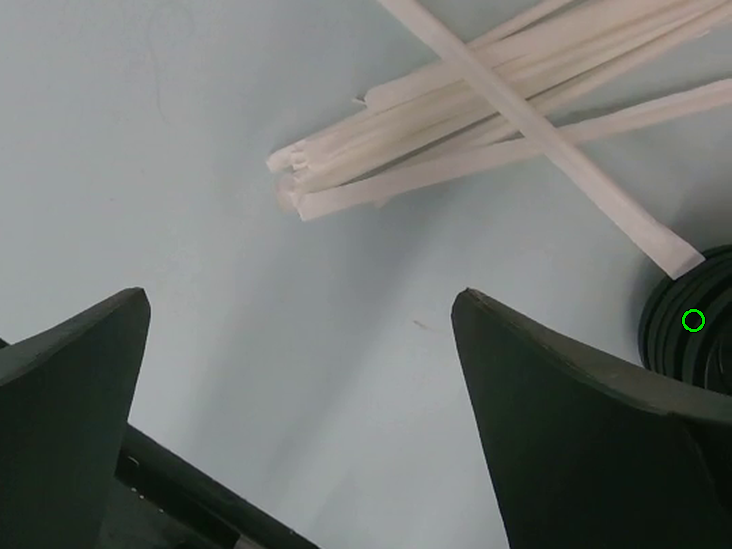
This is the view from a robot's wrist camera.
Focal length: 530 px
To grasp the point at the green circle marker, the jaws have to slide right.
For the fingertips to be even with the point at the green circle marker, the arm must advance 32 millimetres.
